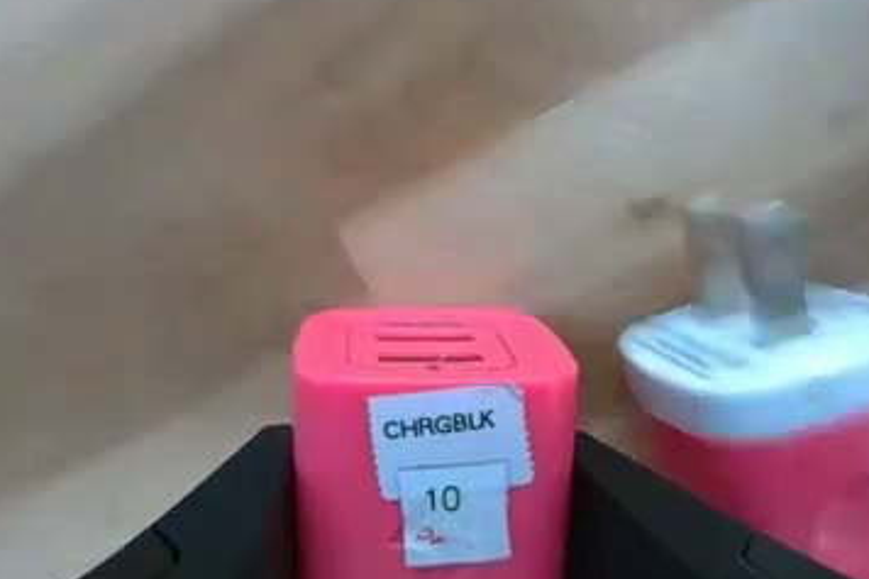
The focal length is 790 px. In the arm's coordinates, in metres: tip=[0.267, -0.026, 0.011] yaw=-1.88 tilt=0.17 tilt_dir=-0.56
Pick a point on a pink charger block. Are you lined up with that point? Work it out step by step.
Pink charger block: at (435, 526)
Spot straight below the gripper: (417, 469)
Error right in the picture ≈ 0.000 m
Error up in the picture ≈ 0.001 m
Picture right, in the arm's axes = (cos(yaw), sin(yaw)) = (cos(-1.88), sin(-1.88)) = (-0.304, -0.953)
Picture up, in the arm's axes = (-sin(yaw), cos(yaw)) = (0.953, -0.304)
Move = error right * picture right + error up * picture up = 0.000 * (-0.304, -0.953) + 0.001 * (0.953, -0.304) = (0.001, 0.000) m
Target = tip + move = (0.267, -0.026) + (0.001, 0.000) = (0.268, -0.026) m
Length of the move = sqrt(0.001^2 + 0.000^2) = 0.001 m
Lined up (within 0.02 m)? 0.001 < 0.02, so yes
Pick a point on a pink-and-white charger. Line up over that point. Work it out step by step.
Pink-and-white charger: at (779, 436)
Spot straight below the gripper: (417, 469)
Error right in the picture ≈ 0.042 m
Error up in the picture ≈ 0.009 m
Picture right, in the arm's axes = (cos(yaw), sin(yaw)) = (cos(-1.88), sin(-1.88)) = (-0.304, -0.953)
Picture up, in the arm's axes = (-sin(yaw), cos(yaw)) = (0.953, -0.304)
Move = error right * picture right + error up * picture up = 0.042 * (-0.304, -0.953) + 0.009 * (0.953, -0.304) = (-0.004, -0.043) m
Target = tip + move = (0.267, -0.026) + (-0.004, -0.043) = (0.263, -0.069) m
Length of the move = sqrt((-0.004)^2 + (-0.043)^2) = 0.043 m
Already lined up (within 0.02 m)? 0.043 >= 0.02, so no
